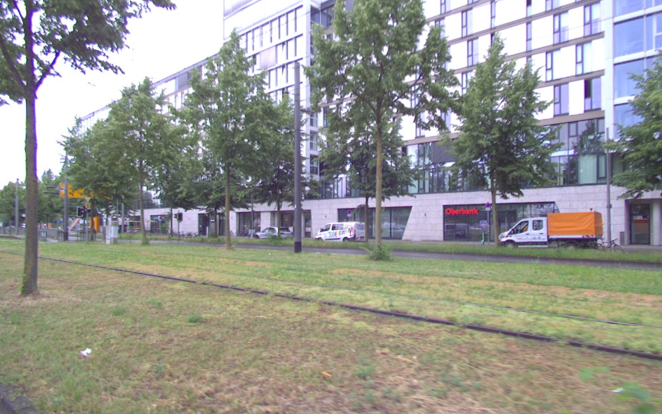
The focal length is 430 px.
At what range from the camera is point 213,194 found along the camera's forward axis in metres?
43.3

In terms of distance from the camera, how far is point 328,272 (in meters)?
12.0

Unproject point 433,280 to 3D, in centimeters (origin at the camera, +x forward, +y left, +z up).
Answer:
(1019, -249, -173)

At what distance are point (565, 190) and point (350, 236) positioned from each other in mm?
17840

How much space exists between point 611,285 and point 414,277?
438 centimetres

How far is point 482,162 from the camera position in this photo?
25.9m

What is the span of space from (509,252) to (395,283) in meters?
16.1

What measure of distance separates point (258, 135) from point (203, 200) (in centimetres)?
2876

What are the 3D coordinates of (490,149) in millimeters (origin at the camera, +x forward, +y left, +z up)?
(23492, -8860, 3091)

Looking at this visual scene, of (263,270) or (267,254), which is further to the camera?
(267,254)

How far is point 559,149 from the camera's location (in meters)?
22.3

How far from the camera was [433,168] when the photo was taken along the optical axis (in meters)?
42.9

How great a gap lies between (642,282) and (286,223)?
179 feet

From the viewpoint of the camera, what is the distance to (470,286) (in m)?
9.30

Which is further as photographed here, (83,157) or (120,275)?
(83,157)

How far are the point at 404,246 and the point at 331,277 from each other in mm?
18824

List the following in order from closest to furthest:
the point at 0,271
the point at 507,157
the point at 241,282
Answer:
the point at 241,282, the point at 0,271, the point at 507,157

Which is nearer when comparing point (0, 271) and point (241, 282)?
point (241, 282)

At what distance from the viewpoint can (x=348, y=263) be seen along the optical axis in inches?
624

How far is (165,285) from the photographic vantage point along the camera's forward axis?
10.1m

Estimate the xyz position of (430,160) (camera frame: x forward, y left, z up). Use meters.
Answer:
(42.94, -10.15, 4.55)

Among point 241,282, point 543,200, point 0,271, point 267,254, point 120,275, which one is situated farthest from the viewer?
point 543,200

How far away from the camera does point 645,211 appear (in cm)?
3577
